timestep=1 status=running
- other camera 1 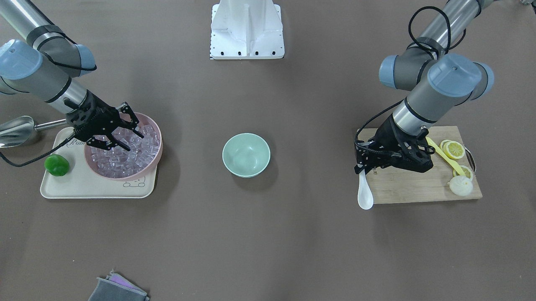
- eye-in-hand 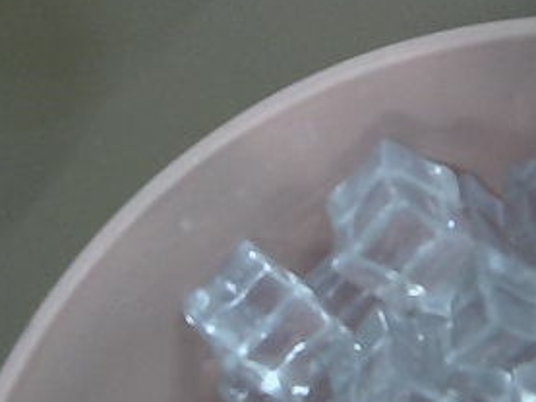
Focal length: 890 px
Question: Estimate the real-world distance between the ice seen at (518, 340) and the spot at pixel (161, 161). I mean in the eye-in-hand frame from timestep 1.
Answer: roughly 14.3 centimetres

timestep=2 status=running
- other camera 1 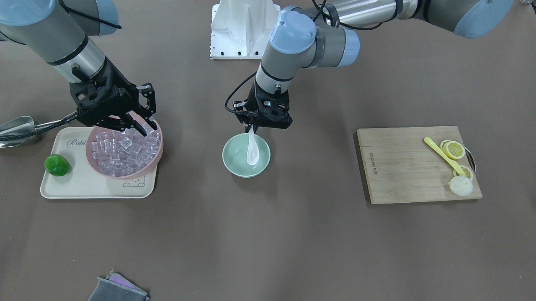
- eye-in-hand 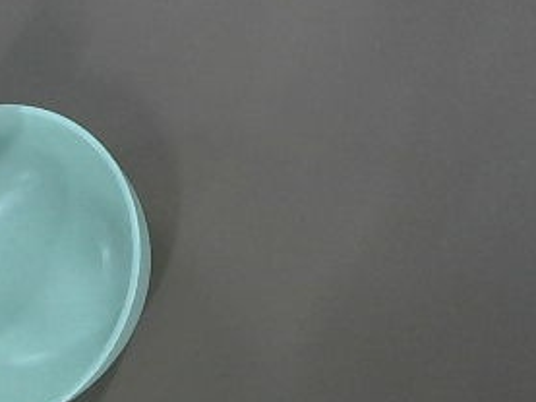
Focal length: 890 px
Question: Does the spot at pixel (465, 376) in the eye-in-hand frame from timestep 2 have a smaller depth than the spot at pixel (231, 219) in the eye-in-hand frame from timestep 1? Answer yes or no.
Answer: no

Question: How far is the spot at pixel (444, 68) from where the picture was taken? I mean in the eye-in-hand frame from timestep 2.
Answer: roughly 39.7 centimetres

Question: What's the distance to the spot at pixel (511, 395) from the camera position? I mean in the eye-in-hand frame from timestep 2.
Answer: roughly 36.4 centimetres

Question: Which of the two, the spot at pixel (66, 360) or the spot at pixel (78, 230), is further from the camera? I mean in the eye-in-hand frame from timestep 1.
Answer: the spot at pixel (78, 230)

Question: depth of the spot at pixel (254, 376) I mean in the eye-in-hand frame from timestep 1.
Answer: roughly 18.1 centimetres

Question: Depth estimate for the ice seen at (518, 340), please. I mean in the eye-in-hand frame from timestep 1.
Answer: roughly 16.8 centimetres

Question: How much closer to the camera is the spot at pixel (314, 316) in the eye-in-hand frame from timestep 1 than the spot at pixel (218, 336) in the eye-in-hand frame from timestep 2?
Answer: 22.2 centimetres

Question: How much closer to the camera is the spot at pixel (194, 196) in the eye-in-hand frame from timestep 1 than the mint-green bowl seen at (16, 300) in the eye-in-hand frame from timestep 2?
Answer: 25.8 centimetres

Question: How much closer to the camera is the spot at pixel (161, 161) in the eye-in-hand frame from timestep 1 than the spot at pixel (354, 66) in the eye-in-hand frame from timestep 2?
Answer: 12.7 centimetres

